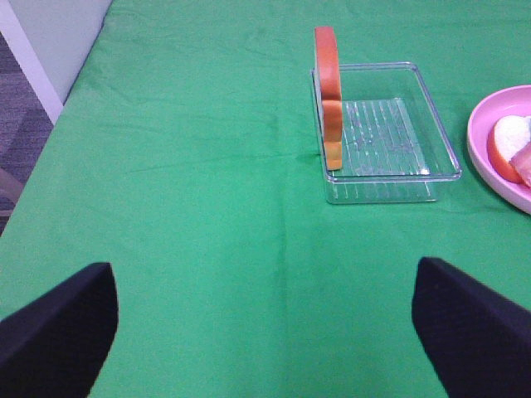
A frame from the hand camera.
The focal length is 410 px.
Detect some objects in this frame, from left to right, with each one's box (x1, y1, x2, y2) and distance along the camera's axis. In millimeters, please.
red and white object: [314, 27, 343, 170]; 396 mm
pink bowl: [467, 85, 531, 214]; 512 mm
red and white object: [487, 115, 531, 183]; 473 mm

